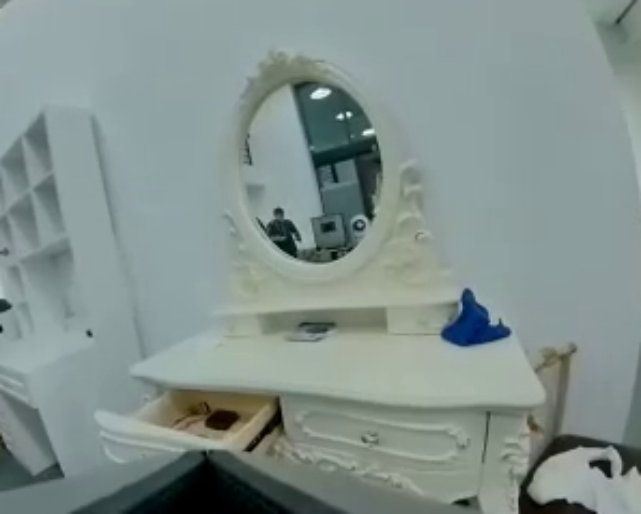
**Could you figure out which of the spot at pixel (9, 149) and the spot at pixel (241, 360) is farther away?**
the spot at pixel (9, 149)

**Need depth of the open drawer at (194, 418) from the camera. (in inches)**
29.6 inches

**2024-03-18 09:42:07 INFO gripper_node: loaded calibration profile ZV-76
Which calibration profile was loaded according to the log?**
ZV-76

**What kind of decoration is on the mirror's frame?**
It has ornate carved scrollwork.

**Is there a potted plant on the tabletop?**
No, there is no potted plant on it.

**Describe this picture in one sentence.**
A white dressing table with an oval mirror stands against a pale wall, with a white shelving unit to the left and a dark gripper part at the bottom edge.

